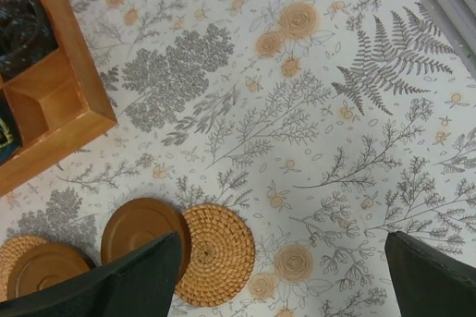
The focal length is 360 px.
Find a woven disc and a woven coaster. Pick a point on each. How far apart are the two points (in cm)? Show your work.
Woven disc: at (223, 246), depth ≈ 37.9 cm
Woven coaster: at (11, 250), depth ≈ 41.2 cm
Difference in the image plane ≈ 25.1 cm
Depth difference = 41.2 - 37.9 = 3.3 cm
Distance = √(difference in the image plane² + depth difference²) = √(25.1² + 3.3²) = 25.3 cm
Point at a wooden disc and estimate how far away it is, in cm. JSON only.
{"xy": [51, 263], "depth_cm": 39.8}
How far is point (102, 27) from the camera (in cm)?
45.5
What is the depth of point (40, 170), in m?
0.440
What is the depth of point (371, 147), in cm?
36.6
